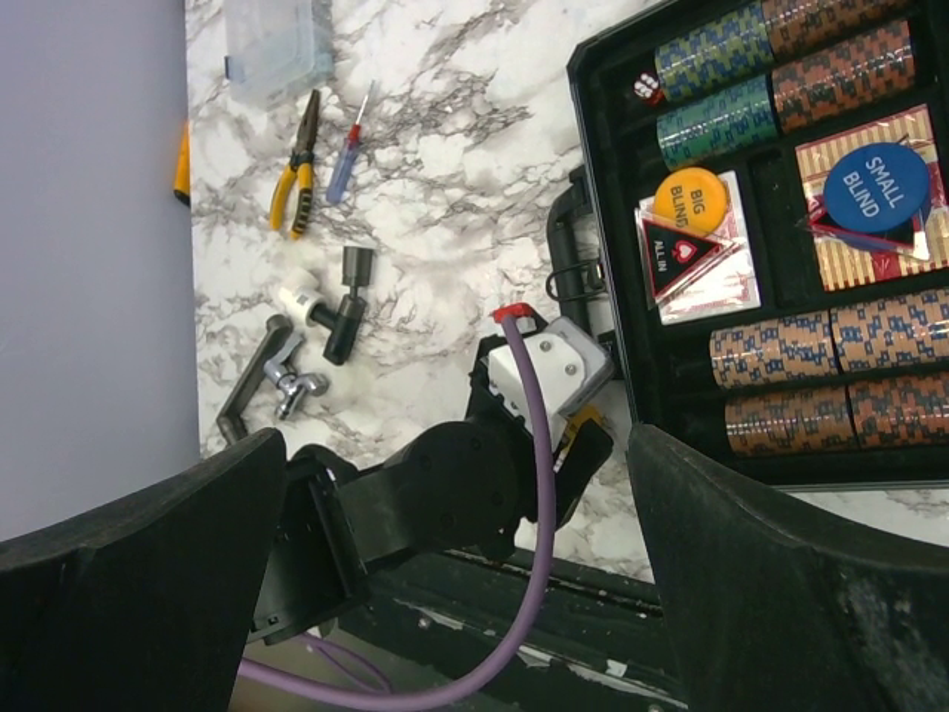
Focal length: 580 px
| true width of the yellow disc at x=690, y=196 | 0.05 m |
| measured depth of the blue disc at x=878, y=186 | 0.31 m |
